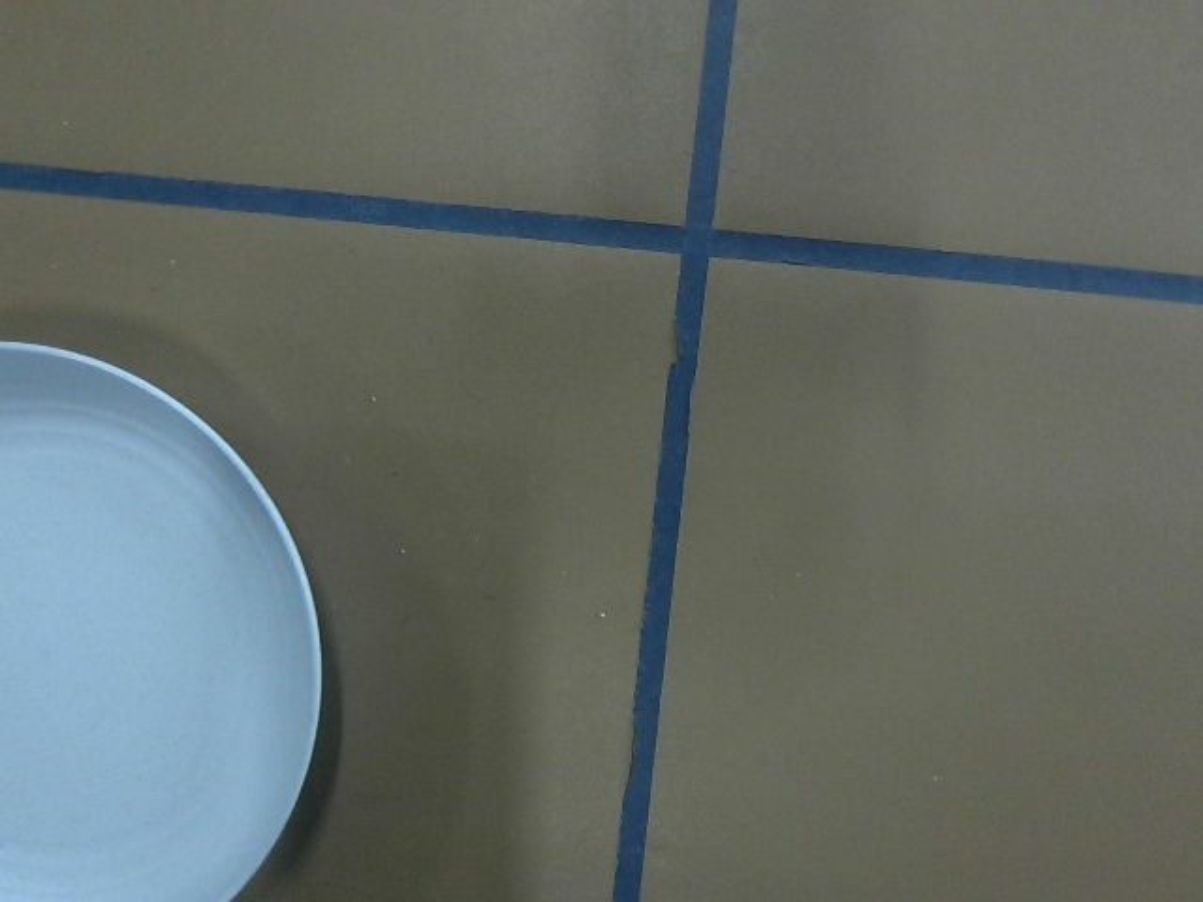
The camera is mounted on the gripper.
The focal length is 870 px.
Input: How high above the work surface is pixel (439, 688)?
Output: Approximately 0.0 centimetres
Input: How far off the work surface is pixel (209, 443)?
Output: Approximately 1.5 centimetres
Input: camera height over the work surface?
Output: Approximately 32.4 centimetres
